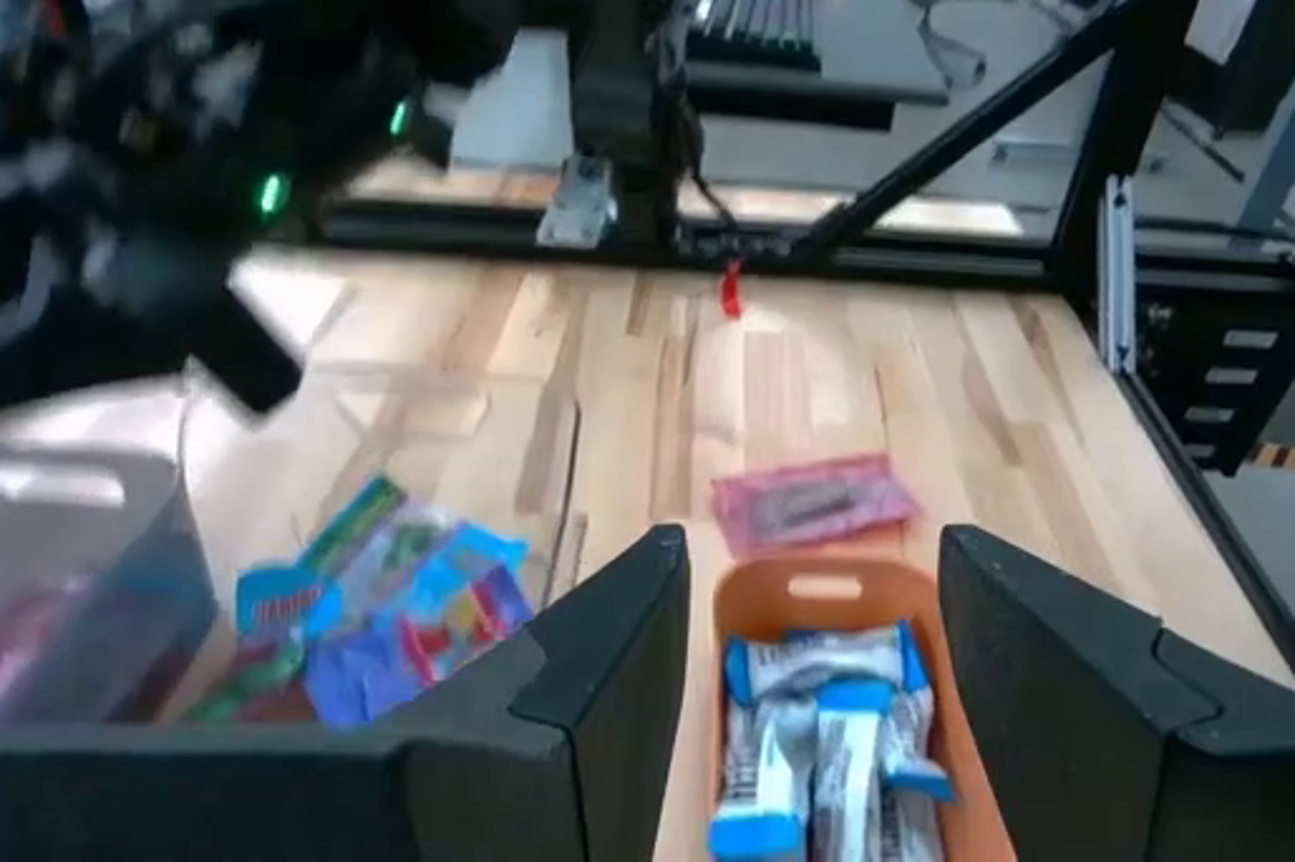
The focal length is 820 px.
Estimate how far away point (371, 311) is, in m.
0.595
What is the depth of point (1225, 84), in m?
3.346
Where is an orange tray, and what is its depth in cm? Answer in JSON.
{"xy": [827, 593], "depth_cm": 37.3}
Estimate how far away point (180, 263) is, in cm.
24.3
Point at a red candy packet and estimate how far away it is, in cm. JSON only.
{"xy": [799, 505], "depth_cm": 46.6}
